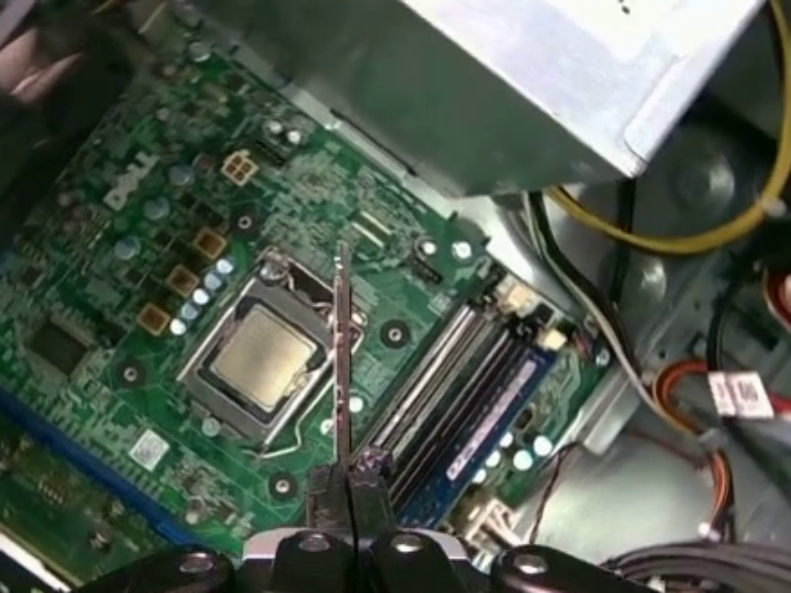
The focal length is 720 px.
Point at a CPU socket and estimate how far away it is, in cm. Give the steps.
Pixel: (254, 372)
Opposite edges: (220, 420), (320, 281)
Span in the image = sqrt((320 - 220)^2 + (420 - 281)^2) = 171 px
Real span: about 6.7 cm
Distance from the camera = focal length * real span / span in the image = 720 * 6.7 / 171 = 28.2 cm
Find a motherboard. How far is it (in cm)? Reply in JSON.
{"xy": [118, 402], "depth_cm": 28.2}
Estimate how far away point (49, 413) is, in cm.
28.1
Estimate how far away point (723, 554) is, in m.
0.236
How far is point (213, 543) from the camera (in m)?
0.282
